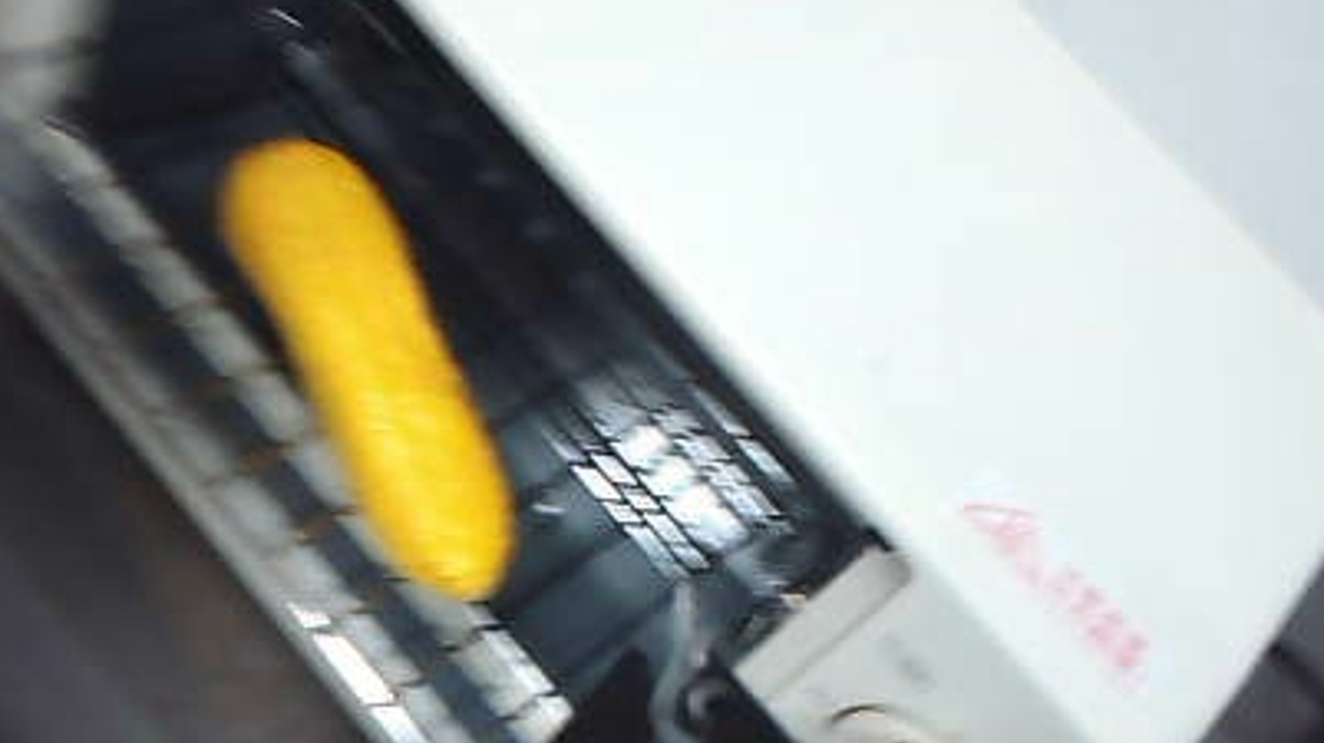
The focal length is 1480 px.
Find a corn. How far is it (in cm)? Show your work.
Pixel: (371, 407)
Endpoints: (268, 144), (493, 593)
Span in pixels = sqrt((493 - 268)^2 + (593 - 144)^2) = 502 px
Actual span: about 13.1 cm
Depth = focal length * actual span / span in pixels = 1480 * 13.1 / 502 = 38.6 cm
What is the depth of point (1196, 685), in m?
0.313
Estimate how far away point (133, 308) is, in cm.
46.4
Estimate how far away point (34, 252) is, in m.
0.475
